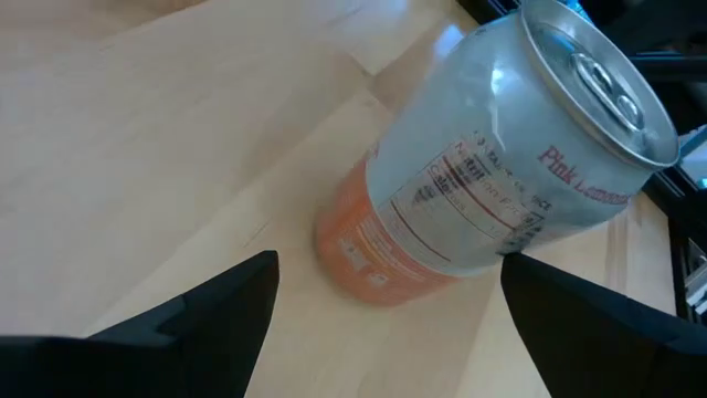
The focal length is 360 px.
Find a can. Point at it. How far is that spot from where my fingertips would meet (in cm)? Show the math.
Where the fingertips would meet: pixel (389, 265), depth ≈ 11.0 cm
Can: pixel (485, 166), depth ≈ 9.3 cm
Forward = object depth − fingertip depth = 9.3 − 11.0 = -1.7 cm
Right of the fingertips ≈ 2.4 cm
Down from the fingertips ≈ -2.9 cm
Total distance = √(forward² + right² + down²) = √((-1.7)² + 2.4² + (-2.9)²) = 4.1 cm
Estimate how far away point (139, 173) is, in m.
0.14
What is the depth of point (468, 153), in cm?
9.5
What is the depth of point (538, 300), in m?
0.09
